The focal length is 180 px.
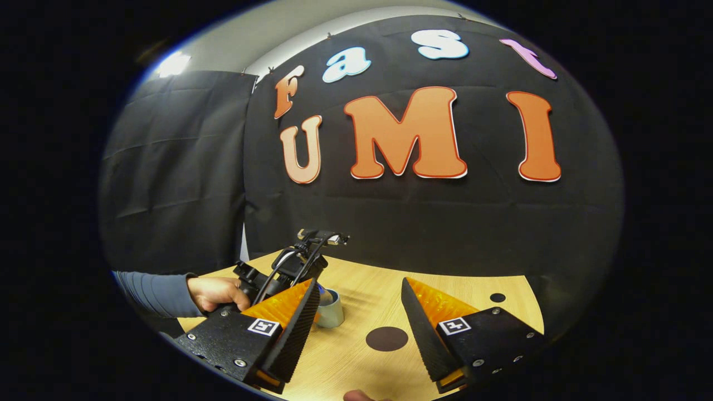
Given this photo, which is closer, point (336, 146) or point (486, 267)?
point (486, 267)

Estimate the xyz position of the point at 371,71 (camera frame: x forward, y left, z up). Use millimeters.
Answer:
(486, -50, 567)

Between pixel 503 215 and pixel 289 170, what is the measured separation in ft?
2.933

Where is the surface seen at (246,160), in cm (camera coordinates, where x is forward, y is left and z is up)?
(91.9, 69.3, 31.4)

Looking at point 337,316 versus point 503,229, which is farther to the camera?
point 503,229

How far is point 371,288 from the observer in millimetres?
540

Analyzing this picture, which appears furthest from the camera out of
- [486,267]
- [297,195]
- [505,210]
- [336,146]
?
[297,195]

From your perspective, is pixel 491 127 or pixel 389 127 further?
pixel 389 127

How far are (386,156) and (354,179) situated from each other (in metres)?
0.157

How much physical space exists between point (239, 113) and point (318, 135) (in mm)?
750

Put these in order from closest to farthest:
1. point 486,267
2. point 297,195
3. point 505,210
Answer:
point 505,210, point 486,267, point 297,195

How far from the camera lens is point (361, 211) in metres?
0.654

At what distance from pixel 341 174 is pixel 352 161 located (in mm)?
73

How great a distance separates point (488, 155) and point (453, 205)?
0.196m

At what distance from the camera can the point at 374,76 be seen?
1.598 ft

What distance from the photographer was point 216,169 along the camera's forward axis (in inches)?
31.13

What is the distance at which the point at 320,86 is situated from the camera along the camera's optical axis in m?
0.625

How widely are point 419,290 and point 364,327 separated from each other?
1.183 feet

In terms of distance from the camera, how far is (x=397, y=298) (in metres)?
0.470

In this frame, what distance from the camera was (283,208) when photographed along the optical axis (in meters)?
0.899

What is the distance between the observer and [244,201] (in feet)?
3.104

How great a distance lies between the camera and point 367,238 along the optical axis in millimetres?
672

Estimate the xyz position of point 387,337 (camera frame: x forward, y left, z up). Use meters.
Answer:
(0.303, -0.068, -0.349)
